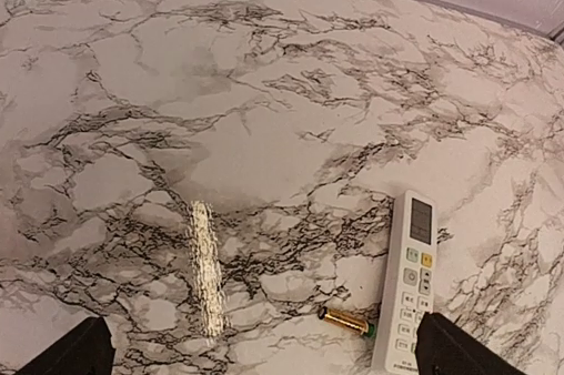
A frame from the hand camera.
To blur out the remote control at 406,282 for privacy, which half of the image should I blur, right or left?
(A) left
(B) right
(B) right

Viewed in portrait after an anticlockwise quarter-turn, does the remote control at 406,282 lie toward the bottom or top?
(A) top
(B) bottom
(A) top

